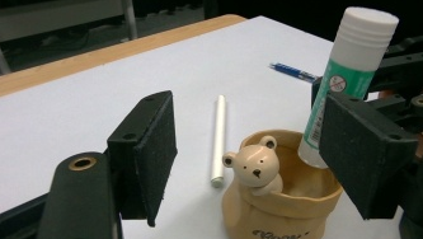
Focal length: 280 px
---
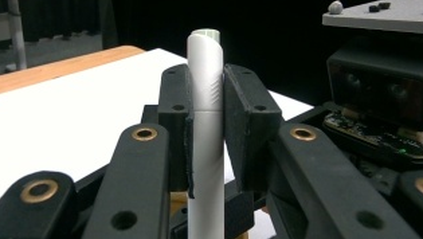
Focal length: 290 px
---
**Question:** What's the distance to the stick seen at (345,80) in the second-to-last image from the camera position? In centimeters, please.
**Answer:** 14.8 cm

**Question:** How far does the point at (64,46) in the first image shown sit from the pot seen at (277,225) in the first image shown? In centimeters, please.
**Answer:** 216.7 cm

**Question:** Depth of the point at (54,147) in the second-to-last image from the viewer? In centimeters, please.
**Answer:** 31.2 cm

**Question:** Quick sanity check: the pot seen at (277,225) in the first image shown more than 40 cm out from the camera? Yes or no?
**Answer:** no

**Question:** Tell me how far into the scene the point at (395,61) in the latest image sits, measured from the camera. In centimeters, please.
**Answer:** 13.5 cm

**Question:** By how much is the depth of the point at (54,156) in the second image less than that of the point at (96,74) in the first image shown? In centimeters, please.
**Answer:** 11.7 cm

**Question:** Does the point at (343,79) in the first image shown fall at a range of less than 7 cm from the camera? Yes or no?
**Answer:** no

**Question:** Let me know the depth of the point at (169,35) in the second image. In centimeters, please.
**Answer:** 127.1 cm

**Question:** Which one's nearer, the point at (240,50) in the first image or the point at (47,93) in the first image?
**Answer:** the point at (47,93) in the first image

